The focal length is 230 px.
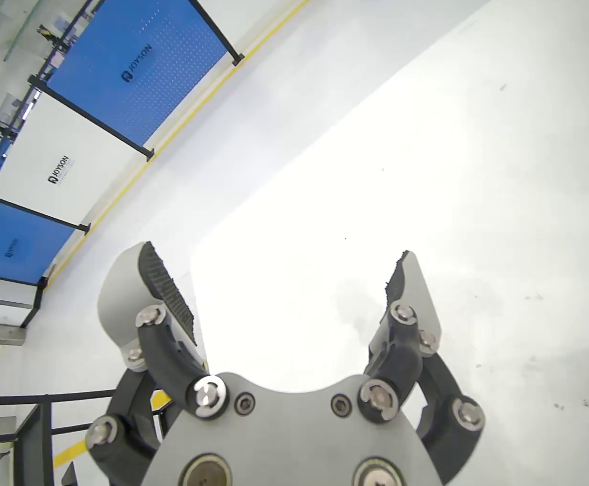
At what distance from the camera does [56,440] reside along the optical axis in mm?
1765

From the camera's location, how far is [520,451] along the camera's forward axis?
0.165 metres

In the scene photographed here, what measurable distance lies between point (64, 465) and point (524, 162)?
315.0cm

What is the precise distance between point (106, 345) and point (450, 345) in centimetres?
237.8

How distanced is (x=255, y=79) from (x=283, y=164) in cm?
114.2

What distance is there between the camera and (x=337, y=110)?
1.405 metres

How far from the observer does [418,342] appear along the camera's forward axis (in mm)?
79

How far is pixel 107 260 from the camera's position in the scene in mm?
2303

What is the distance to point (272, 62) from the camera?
6.468 ft

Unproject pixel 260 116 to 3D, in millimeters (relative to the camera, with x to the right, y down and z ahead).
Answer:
(-269, -999, 1787)

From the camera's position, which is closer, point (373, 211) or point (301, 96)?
point (373, 211)

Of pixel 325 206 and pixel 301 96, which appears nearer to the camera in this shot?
pixel 325 206

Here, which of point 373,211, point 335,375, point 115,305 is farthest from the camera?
point 373,211

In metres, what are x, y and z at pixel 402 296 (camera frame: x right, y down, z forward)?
(0.045, 0.022, 0.095)

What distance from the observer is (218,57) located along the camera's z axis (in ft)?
7.164

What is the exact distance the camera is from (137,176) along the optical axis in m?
2.697

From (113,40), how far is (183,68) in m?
0.587

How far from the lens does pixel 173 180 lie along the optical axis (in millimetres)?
2150

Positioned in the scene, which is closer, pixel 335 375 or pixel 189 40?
pixel 335 375

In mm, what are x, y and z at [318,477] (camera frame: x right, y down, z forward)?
(5, 50, 46)

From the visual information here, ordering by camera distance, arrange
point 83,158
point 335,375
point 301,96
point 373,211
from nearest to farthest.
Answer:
point 335,375 < point 373,211 < point 301,96 < point 83,158

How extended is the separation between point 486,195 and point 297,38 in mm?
2389

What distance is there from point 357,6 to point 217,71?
4.688 ft
